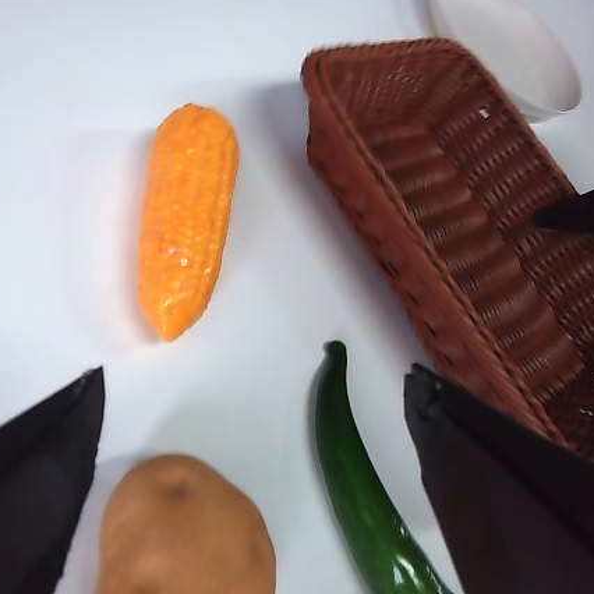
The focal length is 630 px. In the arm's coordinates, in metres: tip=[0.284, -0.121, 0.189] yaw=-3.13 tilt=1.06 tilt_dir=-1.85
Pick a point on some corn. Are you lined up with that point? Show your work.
Corn: pixel (187, 218)
Going straight down, the gripper lands at: (98, 523)
Error right in the image ≈ 0.020 m
Error up in the image ≈ 0.140 m
Image right, in the arm's axes = (cos(yaw), sin(yaw)) = (cos(-3.13), sin(-3.13)) = (-1.000, -0.012)
Image up, in the arm's axes = (-sin(yaw), cos(yaw)) = (0.012, -1.000)
Move = error right × image right + error up × image up = 0.020 × (-1.000, -0.012) + 0.140 × (0.012, -1.000) = (-0.018, -0.140) m
Target = tip + move = (0.284, -0.121) + (-0.018, -0.140) = (0.266, -0.261) m
Length of the move = √((-0.018)² + (-0.140)²) = 0.141 m
Lined up (within 0.02 m)? 0.141 ≥ 0.02, so no
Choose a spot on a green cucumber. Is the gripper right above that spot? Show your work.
Green cucumber: pixel (364, 497)
Going straight down, the gripper lands at: (98, 523)
Error right in the image ≈ 0.125 m
Error up in the image ≈ 0.029 m
Image right, in the arm's axes = (cos(yaw), sin(yaw)) = (cos(-3.13), sin(-3.13)) = (-1.000, -0.012)
Image up, in the arm's axes = (-sin(yaw), cos(yaw)) = (0.012, -1.000)
Move = error right × image right + error up × image up = 0.125 × (-1.000, -0.012) + 0.029 × (0.012, -1.000) = (-0.125, -0.031) m
Target = tip + move = (0.284, -0.121) + (-0.125, -0.031) = (0.159, -0.152) m
Length of the move = √((-0.125)² + (-0.031)²) = 0.129 m
Lined up (within 0.02 m)? 0.129 ≥ 0.02, so no
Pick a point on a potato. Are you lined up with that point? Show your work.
Potato: pixel (187, 531)
Going straight down, the gripper lands at: (98, 523)
Error right in the image ≈ 0.024 m
Error up in the image ≈ -0.005 m
Image right, in the arm's axes = (cos(yaw), sin(yaw)) = (cos(-3.13), sin(-3.13)) = (-1.000, -0.012)
Image up, in the arm's axes = (-sin(yaw), cos(yaw)) = (0.012, -1.000)
Move = error right × image right + error up × image up = 0.024 × (-1.000, -0.012) + (-0.005) × (0.012, -1.000) = (-0.024, 0.005) m
Target = tip + move = (0.284, -0.121) + (-0.024, 0.005) = (0.260, -0.116) m
Length of the move = √((-0.024)² + 0.005²) = 0.025 m
Lined up (within 0.02 m)? 0.025 ≥ 0.02, so no
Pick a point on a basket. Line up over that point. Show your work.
Basket: pixel (455, 246)
Going straight down, the gripper lands at: (98, 523)
Error right in the image ≈ 0.222 m
Error up in the image ≈ 0.208 m
Image right, in the arm's axes = (cos(yaw), sin(yaw)) = (cos(-3.13), sin(-3.13)) = (-1.000, -0.012)
Image up, in the arm's axes = (-sin(yaw), cos(yaw)) = (0.012, -1.000)
Move = error right × image right + error up × image up = 0.222 × (-1.000, -0.012) + 0.208 × (0.012, -1.000) = (-0.220, -0.211) m
Target = tip + move = (0.284, -0.121) + (-0.220, -0.211) = (0.064, -0.332) m
Length of the move = √((-0.220)² + (-0.211)²) = 0.305 m
Lined up already (within 0.02 m)? 0.305 ≥ 0.02, so no
